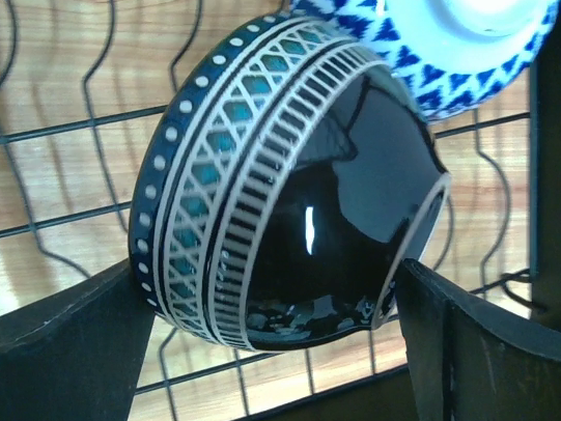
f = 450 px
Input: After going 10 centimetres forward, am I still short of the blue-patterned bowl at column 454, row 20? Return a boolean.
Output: False
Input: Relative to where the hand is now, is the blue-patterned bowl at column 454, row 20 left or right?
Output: Right.
